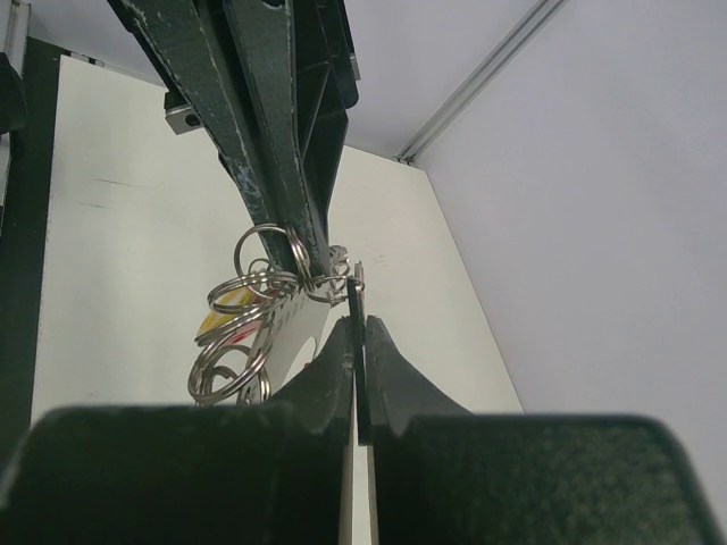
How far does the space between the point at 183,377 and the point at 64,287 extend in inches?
5.88

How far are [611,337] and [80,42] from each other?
909 mm

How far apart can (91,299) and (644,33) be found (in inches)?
32.80

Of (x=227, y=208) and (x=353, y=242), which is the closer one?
(x=227, y=208)

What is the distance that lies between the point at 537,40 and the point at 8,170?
842 millimetres

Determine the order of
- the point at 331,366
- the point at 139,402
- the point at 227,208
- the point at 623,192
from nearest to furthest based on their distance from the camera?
the point at 331,366
the point at 139,402
the point at 227,208
the point at 623,192

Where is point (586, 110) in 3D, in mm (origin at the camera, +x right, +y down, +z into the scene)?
(365, -276, 724)

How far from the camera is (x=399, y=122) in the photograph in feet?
3.199

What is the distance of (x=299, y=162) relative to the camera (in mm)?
132

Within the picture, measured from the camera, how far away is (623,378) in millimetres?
649

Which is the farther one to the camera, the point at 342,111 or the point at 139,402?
the point at 139,402

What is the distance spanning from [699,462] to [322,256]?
67.0 cm

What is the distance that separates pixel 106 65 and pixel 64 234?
0.352 metres

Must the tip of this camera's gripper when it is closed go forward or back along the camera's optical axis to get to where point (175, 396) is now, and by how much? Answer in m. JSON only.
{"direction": "forward", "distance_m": 0.303}

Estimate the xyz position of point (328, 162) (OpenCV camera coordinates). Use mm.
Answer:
(-14, -44, 169)

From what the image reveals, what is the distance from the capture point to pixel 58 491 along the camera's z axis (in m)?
0.030

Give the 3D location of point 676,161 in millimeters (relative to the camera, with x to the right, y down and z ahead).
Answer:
(438, -164, 617)

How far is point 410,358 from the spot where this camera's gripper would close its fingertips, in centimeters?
54.5

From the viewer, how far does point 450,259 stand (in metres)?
0.884

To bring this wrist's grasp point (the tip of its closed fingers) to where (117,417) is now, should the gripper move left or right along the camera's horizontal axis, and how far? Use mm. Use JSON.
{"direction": "left", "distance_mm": 18}

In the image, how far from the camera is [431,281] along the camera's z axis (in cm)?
81.2

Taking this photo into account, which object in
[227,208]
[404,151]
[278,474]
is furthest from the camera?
[404,151]

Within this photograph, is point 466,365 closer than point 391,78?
Yes

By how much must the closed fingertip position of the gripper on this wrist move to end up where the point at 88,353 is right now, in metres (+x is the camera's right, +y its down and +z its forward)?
(-0.268, 0.056, 0.278)

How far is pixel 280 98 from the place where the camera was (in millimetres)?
125

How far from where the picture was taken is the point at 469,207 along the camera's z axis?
35.46 inches

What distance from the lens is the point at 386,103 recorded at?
920 mm
